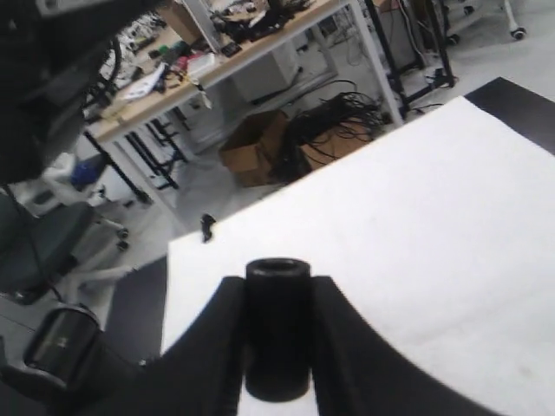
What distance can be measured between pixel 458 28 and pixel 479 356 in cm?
256.9

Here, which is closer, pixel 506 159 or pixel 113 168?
pixel 506 159

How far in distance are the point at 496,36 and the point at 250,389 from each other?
2687 millimetres

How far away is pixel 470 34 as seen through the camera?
2.506 m

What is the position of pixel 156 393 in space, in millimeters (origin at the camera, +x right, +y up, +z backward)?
(-18, -31, -65)

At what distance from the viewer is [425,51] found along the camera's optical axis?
8.091 feet

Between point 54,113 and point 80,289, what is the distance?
240.0cm

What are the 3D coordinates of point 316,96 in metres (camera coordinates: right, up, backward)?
(0.255, 0.624, -2.864)

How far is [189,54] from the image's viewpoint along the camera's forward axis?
209.4 cm

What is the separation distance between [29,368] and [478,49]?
250.2cm

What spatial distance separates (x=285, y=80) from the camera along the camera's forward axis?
10.310 ft

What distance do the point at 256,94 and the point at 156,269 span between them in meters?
2.603

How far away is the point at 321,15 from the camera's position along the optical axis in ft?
5.543

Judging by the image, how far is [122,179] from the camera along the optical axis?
2.967 metres

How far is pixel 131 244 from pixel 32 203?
595mm

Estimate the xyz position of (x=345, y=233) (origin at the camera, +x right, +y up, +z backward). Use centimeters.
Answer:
(10.0, -6.7, -63.1)

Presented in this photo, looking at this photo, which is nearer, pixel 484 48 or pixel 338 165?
pixel 338 165

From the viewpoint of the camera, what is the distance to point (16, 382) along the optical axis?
466mm

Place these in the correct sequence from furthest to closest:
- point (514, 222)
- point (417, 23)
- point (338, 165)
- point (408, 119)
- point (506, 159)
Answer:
point (417, 23) → point (408, 119) → point (338, 165) → point (506, 159) → point (514, 222)

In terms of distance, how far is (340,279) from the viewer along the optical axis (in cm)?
56.8

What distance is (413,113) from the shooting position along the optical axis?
7.083 ft

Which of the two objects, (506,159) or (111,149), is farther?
(111,149)

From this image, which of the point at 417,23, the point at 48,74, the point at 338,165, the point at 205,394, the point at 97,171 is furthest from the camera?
the point at 97,171
